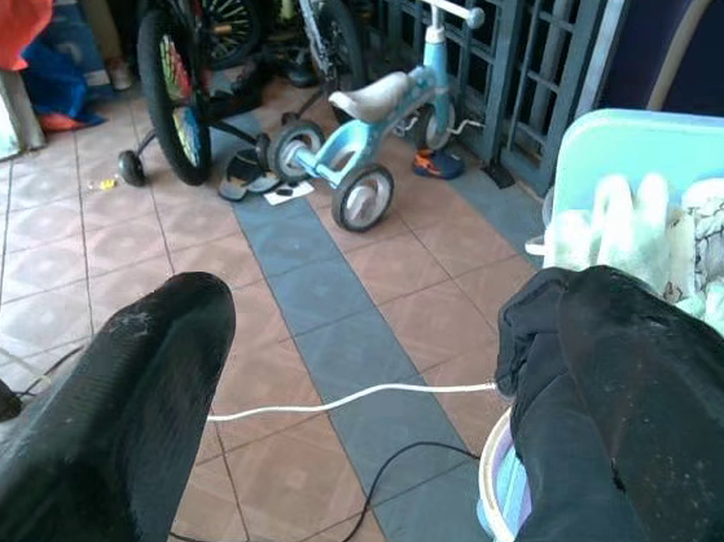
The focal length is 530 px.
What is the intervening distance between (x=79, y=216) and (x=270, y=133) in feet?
1.97

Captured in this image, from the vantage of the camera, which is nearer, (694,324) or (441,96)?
(694,324)

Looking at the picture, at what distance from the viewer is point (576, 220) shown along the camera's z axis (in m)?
0.35

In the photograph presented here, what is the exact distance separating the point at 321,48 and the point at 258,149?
0.38m

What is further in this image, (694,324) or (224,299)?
(224,299)

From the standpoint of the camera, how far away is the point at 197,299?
0.272ft

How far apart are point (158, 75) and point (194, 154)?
28.1 cm

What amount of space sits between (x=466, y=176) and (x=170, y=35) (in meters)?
0.86

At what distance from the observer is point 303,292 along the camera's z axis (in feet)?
3.85

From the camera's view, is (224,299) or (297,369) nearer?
(224,299)

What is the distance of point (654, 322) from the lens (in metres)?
0.07

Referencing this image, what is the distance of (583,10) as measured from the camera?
1096mm

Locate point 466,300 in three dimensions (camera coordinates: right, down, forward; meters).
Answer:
(0.225, 0.064, 1.138)

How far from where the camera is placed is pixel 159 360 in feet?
0.23

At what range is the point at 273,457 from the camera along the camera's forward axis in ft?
3.00

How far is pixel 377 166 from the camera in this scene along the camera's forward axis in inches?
49.00

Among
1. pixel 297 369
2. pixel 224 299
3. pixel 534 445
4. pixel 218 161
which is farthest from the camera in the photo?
pixel 218 161

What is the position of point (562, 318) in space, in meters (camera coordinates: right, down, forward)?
(0.037, 0.009, 0.097)

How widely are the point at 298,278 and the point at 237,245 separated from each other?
0.20m

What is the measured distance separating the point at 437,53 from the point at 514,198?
42.1 centimetres

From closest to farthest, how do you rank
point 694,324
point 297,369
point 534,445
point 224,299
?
point 694,324, point 224,299, point 534,445, point 297,369

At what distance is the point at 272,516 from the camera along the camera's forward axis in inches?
33.41

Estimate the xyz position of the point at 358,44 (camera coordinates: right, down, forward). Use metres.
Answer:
(-0.010, -0.605, 1.410)
